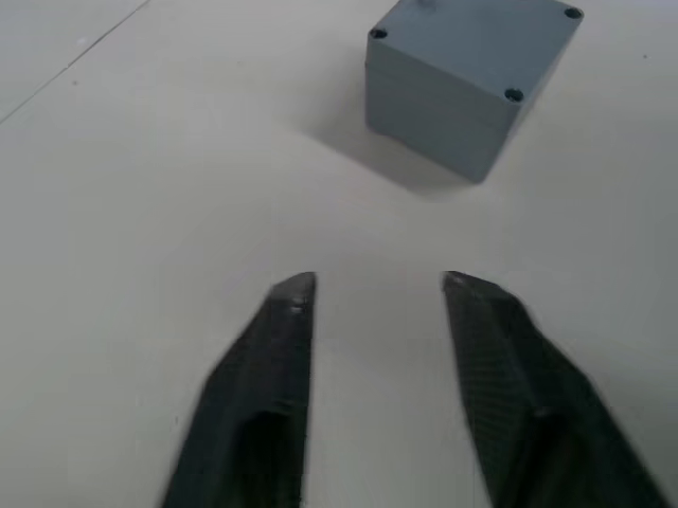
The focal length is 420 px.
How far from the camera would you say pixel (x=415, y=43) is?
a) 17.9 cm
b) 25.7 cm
a)
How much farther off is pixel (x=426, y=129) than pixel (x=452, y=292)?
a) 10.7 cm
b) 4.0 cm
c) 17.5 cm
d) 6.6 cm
a)
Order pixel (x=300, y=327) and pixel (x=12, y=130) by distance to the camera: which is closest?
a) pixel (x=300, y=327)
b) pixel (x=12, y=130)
a)
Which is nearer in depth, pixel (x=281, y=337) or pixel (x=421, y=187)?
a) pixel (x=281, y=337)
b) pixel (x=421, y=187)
a)
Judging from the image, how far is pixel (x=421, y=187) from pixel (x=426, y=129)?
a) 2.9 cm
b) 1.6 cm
a)
